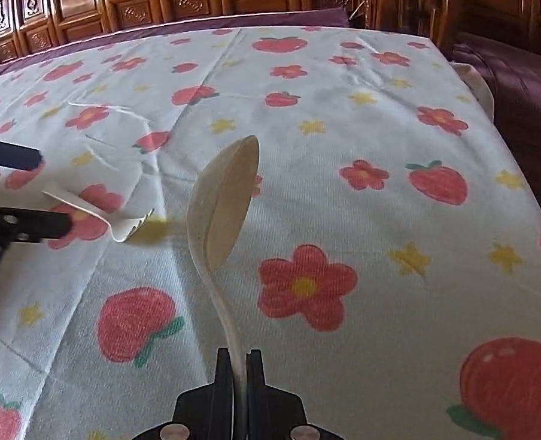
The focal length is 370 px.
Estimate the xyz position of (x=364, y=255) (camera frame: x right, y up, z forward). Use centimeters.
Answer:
(5.7, -2.0, 21.7)

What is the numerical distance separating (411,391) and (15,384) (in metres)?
0.217

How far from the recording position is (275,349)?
175mm

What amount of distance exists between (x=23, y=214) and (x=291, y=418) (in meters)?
0.176

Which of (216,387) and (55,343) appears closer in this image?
(216,387)

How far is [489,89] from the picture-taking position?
60.5 centimetres

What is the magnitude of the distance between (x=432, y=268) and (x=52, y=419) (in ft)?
0.763

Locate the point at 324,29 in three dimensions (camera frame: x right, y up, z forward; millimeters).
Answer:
(94, 321, 558)

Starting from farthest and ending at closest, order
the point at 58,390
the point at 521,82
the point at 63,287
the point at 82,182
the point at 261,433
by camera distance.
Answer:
the point at 521,82 → the point at 82,182 → the point at 63,287 → the point at 58,390 → the point at 261,433

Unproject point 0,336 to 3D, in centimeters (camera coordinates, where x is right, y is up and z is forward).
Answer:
(-17.4, -7.0, 18.2)

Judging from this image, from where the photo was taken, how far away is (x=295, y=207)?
0.248 meters

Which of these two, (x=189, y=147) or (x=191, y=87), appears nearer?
(x=189, y=147)

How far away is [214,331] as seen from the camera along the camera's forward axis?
184 millimetres

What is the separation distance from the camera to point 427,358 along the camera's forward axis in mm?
167

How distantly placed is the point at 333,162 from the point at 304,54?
254 mm

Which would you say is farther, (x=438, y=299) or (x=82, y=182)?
(x=82, y=182)

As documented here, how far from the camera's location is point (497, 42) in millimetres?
930

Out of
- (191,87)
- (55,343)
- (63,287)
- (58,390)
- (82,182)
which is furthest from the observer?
(191,87)

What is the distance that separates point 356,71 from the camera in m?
0.417

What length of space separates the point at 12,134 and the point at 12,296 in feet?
0.970

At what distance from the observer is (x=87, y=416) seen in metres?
0.149

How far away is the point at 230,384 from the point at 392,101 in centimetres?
34.2

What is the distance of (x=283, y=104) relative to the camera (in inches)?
14.02
